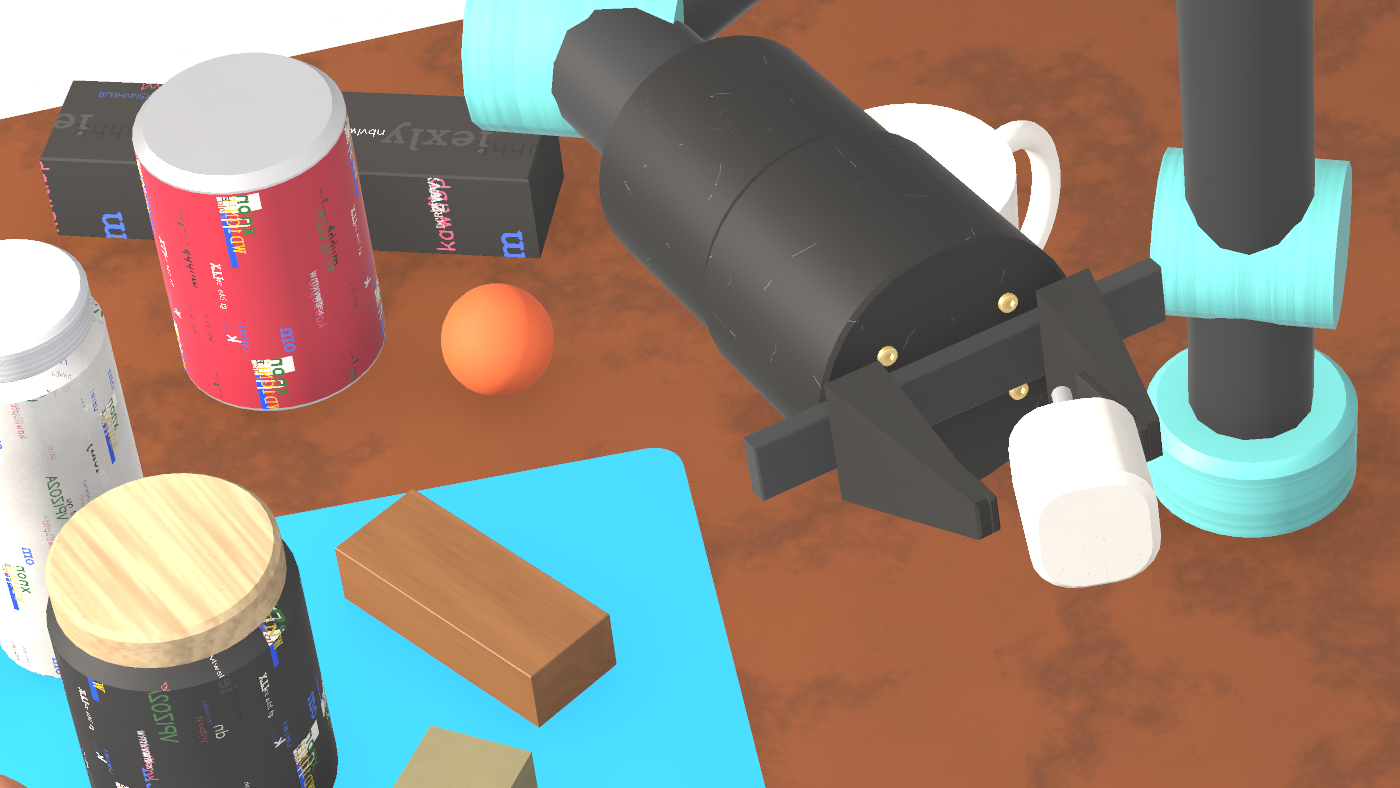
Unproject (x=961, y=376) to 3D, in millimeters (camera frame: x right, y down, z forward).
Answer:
(63, -4, 1035)

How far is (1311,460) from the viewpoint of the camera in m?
1.412

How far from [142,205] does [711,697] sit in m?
0.325

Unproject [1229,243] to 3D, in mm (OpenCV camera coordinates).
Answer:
(168, -48, 1357)

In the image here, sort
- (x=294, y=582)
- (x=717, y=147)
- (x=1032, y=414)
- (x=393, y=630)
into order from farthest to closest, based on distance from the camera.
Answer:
(x=393, y=630)
(x=294, y=582)
(x=717, y=147)
(x=1032, y=414)

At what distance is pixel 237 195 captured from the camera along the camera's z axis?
4.743 ft

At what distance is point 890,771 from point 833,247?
374 mm

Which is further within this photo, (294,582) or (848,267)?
(294,582)

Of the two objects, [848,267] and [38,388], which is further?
[38,388]

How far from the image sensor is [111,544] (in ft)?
4.332

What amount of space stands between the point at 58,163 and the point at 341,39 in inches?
8.49

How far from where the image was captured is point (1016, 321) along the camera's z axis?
1.040 metres

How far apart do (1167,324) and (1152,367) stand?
0.023m

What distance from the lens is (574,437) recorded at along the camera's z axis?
1.497m

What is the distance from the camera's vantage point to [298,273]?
58.07 inches

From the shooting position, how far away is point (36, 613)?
1.403 meters

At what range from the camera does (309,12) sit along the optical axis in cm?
174.8
